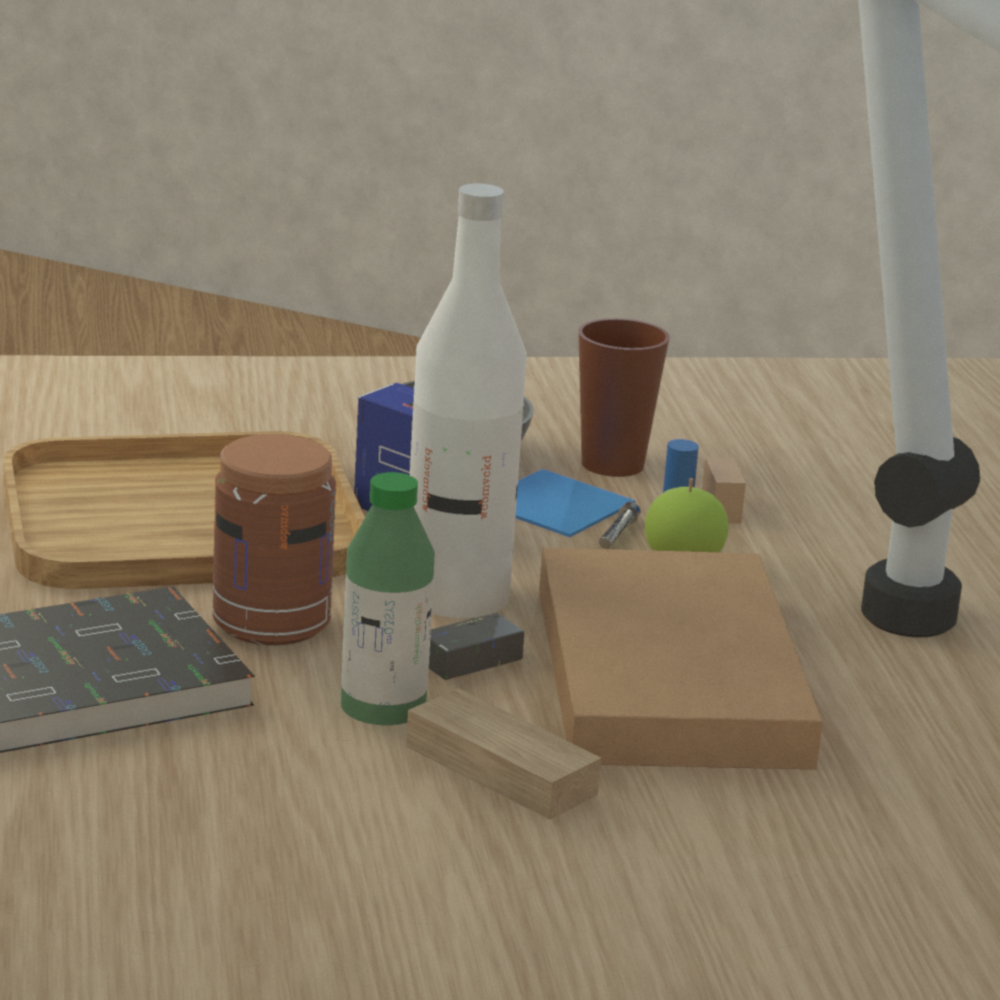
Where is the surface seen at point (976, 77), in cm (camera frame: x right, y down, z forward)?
(80.8, -71.6, 436.6)

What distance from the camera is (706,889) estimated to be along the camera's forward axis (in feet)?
4.929

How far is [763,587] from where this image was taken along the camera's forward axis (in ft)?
5.925

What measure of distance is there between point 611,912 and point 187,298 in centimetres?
374.8

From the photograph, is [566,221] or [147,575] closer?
[147,575]

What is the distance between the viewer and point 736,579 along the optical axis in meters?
1.815

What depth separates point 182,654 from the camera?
168.7 centimetres

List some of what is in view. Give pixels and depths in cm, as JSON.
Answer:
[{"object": "tray", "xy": [130, 508], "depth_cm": 194.3}, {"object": "bottle", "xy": [387, 607], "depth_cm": 162.7}]

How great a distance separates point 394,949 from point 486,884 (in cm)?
8.8

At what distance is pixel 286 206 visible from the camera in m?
5.002

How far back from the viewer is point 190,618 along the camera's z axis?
1736 millimetres

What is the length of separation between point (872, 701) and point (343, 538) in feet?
1.391

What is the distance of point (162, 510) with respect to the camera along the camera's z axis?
6.376 ft

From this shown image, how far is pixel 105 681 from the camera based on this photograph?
164.6cm

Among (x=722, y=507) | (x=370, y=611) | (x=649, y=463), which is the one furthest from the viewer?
(x=649, y=463)

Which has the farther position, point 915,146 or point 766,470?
point 766,470

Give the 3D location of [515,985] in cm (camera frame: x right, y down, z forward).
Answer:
(0.8, 26.4, 140.0)

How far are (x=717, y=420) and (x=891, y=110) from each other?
510mm
